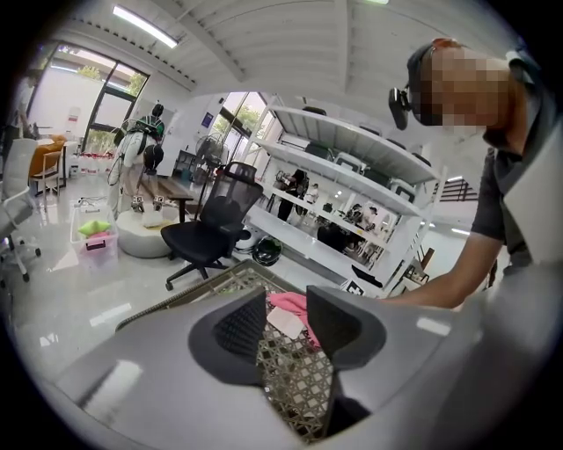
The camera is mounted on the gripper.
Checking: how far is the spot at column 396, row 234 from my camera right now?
approx. 1388 millimetres

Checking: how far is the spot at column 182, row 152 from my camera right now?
approx. 2897 millimetres

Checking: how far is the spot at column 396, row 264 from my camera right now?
approx. 1307 millimetres

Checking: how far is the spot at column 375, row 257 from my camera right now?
approx. 1560 millimetres

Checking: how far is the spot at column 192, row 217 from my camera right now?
approx. 1874 millimetres

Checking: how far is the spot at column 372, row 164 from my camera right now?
approx. 1447 millimetres

